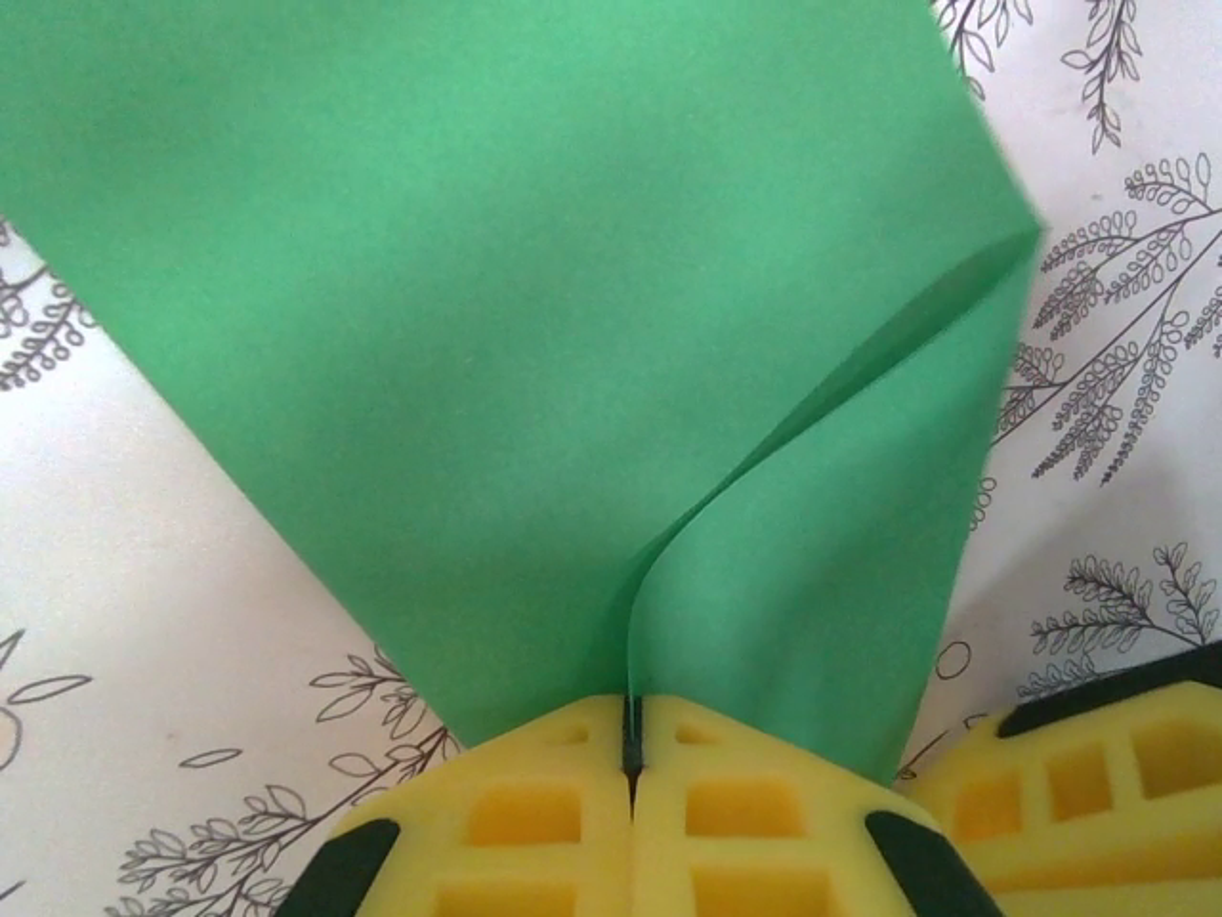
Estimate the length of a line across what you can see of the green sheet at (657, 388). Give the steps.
True span: about 10.3 cm
Endpoints: (157, 388), (997, 388)
Span in the image = 997 - 157 = 840 px
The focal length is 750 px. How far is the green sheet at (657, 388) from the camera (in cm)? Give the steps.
Depth = focal length * true span / span in the image = 750 * 10.3 / 840 = 9.2 cm
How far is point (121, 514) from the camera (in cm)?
7.4
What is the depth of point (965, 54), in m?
0.095
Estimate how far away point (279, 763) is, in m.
0.083
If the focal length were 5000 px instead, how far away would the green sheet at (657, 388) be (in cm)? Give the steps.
Depth = focal length * true span / span in the image = 5000 * 10.3 / 840 = 61.3 cm
